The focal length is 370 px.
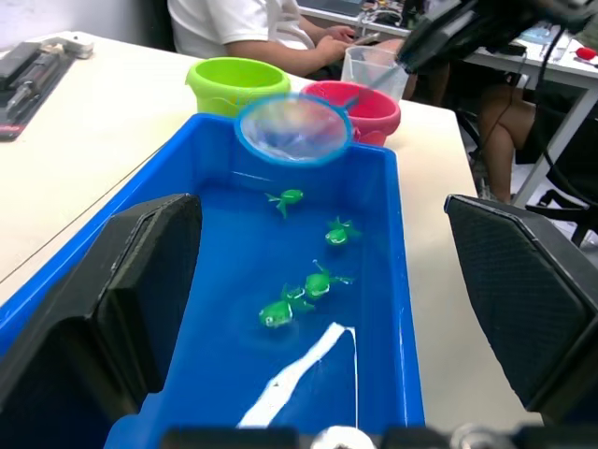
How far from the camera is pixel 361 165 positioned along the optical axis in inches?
13.16

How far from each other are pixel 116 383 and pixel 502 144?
4.935 feet

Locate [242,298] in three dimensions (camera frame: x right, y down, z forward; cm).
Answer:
(-4.1, 5.5, 26.3)

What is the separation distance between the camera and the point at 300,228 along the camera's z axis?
0.33 metres

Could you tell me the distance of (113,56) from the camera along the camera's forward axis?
67.3 cm

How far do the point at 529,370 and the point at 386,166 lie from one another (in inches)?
10.07

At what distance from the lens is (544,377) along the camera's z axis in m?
0.06

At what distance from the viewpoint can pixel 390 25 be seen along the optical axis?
3.719 ft

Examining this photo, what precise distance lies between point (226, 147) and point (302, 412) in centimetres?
23.8

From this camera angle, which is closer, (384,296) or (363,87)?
(384,296)

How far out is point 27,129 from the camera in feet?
1.43

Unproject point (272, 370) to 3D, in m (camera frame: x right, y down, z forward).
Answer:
(-0.017, 0.092, 0.226)

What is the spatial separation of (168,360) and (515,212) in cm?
7.7

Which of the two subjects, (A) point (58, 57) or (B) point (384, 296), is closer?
(B) point (384, 296)

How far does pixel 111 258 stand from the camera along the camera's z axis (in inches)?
2.40

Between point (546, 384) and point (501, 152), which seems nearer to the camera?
point (546, 384)

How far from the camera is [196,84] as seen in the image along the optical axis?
38.0 centimetres
